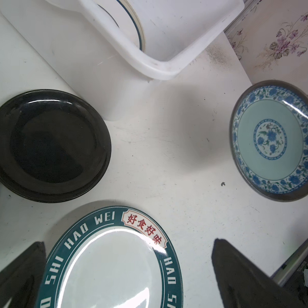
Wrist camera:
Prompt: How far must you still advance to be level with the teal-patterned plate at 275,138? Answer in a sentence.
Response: In the gripper's forward direction, the gap from the tips to the teal-patterned plate at 275,138 measures 16.2 centimetres.

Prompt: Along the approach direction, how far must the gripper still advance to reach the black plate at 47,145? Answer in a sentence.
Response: Moving straight along its axis, the tool tip reaches the level of the black plate at 47,145 after 15.4 centimetres.

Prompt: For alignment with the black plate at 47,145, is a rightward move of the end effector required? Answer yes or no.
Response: No.

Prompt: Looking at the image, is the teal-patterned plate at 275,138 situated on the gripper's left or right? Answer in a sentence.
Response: The lateral correction needed for the teal-patterned plate at 275,138 is to the right.

